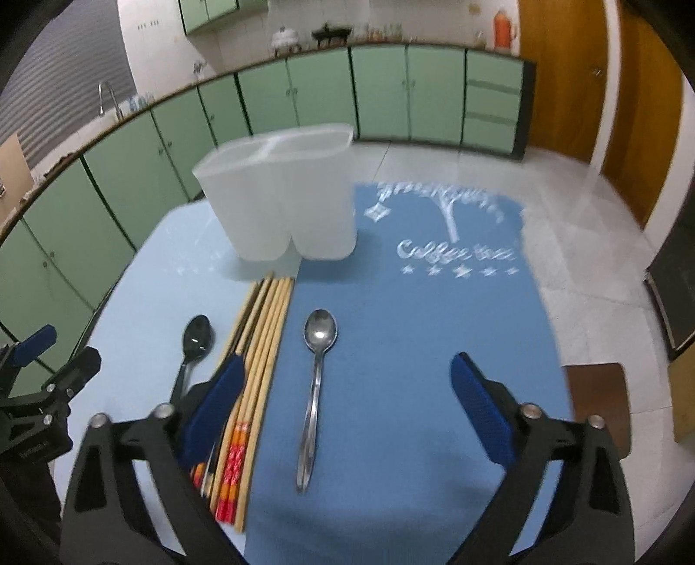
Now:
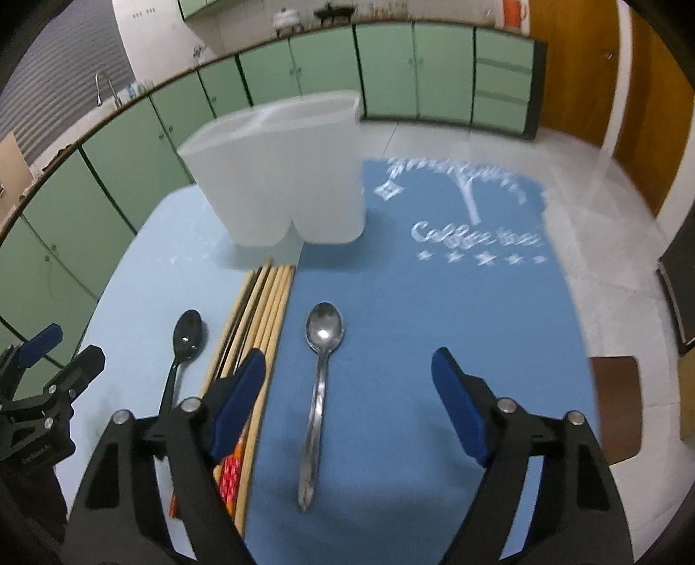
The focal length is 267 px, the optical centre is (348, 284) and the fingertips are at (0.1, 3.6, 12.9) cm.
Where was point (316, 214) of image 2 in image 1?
[313, 234]
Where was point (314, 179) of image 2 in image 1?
[313, 203]
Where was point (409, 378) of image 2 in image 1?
[396, 375]
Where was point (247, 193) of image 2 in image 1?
[253, 213]
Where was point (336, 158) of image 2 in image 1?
[332, 186]
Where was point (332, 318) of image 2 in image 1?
[327, 321]
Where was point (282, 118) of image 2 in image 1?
[285, 149]
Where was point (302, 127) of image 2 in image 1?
[302, 158]
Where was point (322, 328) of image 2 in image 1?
[319, 330]
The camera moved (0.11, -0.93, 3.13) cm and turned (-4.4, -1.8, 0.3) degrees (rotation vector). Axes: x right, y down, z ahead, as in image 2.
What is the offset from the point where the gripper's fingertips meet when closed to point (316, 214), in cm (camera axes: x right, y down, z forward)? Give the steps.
Match in image 1: (313, 234)
Lens distortion: small
Without the rotation = (313, 234) rotated by (4.4, 1.8, -0.3) degrees = (321, 213)
Disparity in x = 321 − 316 = 5 px, too small to triangulate
Depth ≈ 21.3 cm
Right of the camera = (x − centre x) × depth / focal length = (316 − 348) × 21.3 / 267 = -2.6 cm
Down from the camera = (y − centre y) × depth / focal length = (214 − 284) × 21.3 / 267 = -5.6 cm
From the fingertips = (right, down, depth) − fingertips = (-2.6, -5.6, 21.3) − (0.1, 3.6, 12.9) = (-2.7, -9.2, 8.4) cm
Between the fingers? no
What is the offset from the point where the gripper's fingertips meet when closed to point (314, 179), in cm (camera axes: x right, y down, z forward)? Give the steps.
Match in image 1: (313, 203)
Lens distortion: small
Without the rotation = (313, 203) rotated by (4.4, 1.8, -0.3) degrees = (320, 181)
Disparity in x = 320 − 314 = 6 px, too small to triangulate
Depth ≈ 18.2 cm
Right of the camera ≈ -2.5 cm
Down from the camera ≈ -7.6 cm
From the fingertips = (right, down, depth) − fingertips = (-2.5, -7.6, 18.2) − (0.1, 3.6, 12.9) = (-2.6, -11.2, 5.3) cm
Between the fingers? no
